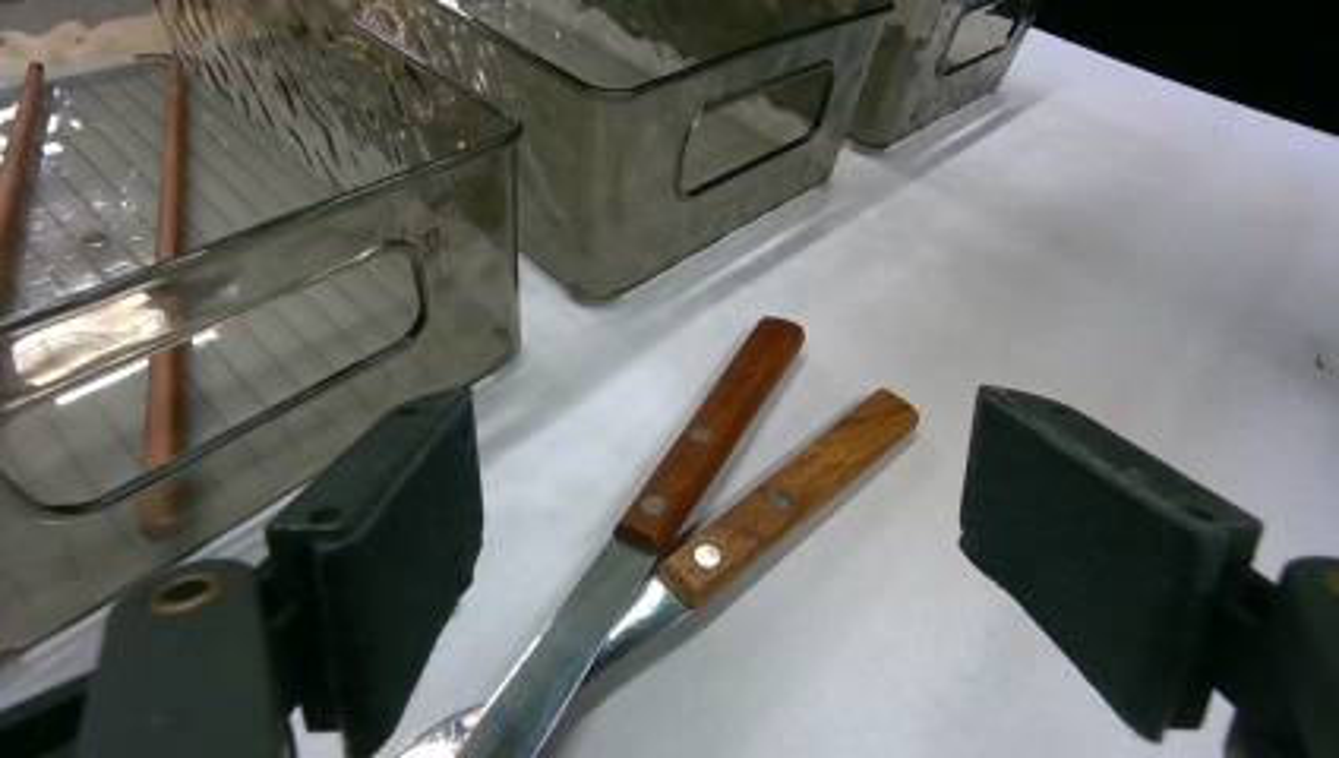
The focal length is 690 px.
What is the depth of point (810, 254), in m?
0.273
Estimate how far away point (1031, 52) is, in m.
0.456
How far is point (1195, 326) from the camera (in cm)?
27.3
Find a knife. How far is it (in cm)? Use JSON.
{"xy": [522, 712], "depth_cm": 13.9}
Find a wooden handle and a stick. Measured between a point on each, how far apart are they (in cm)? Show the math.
Wooden handle: at (661, 506), depth ≈ 17.0 cm
Stick: at (159, 510), depth ≈ 14.3 cm
Gap across the image ≈ 10.6 cm
Depth gap = 17.0 − 14.3 = 2.7 cm
Total distance = √(gap across the image² + depth gap²) = √(10.6² + 2.7²) = 10.9 cm
